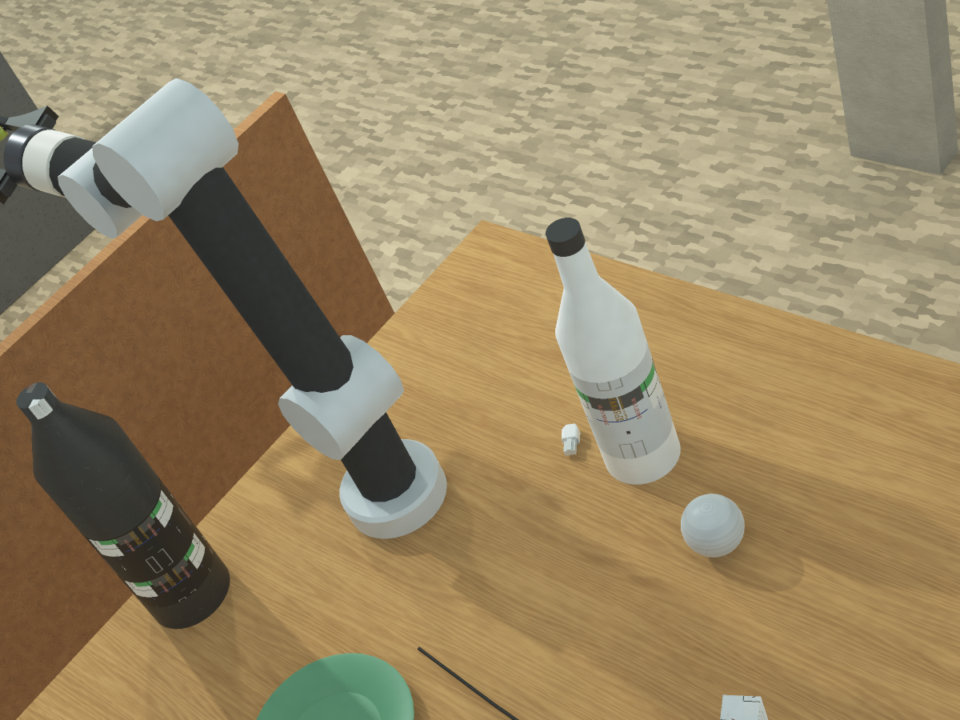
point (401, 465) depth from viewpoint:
1.35m
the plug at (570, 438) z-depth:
1.37m
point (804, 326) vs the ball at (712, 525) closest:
the ball at (712, 525)
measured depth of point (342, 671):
1.26m
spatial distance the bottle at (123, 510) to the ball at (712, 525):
0.53m
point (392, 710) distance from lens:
1.22m
